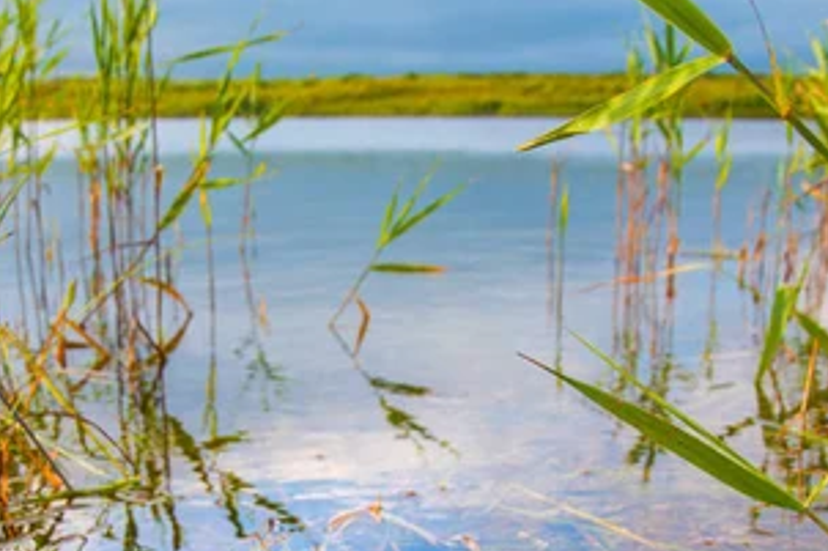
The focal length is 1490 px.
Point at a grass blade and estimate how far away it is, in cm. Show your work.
Pixel: (689, 445)
Edges: (527, 357), (804, 511)
Apparent size = √((804 - 527)² + (511 - 357)²) = 317 px
Real size ≈ 17.2 cm
Distance from the camera = focal length × real size / apparent size = 1490 × 17.2 / 317 = 80.8 cm
